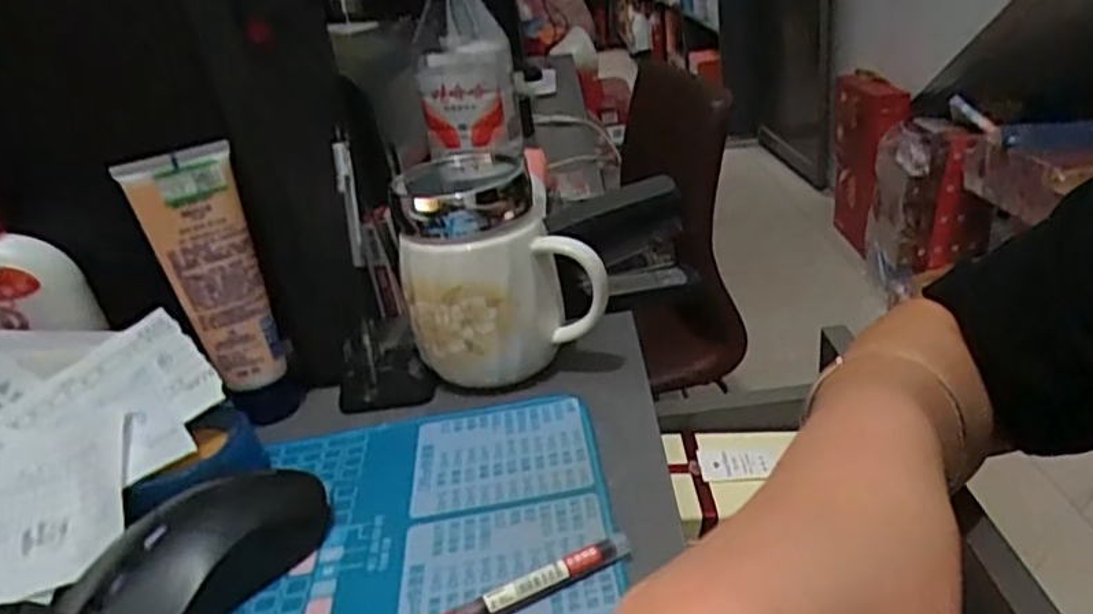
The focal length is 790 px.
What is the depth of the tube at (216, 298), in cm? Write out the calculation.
Edges: (180, 149), (261, 424)
Real size ≈ 15.1 cm
Size in the image = √((261 - 180)² + (424 - 149)²) = 287 px
Distance = focal length · real size / size in the image = 790 · 15.1 / 287 = 41.6 cm
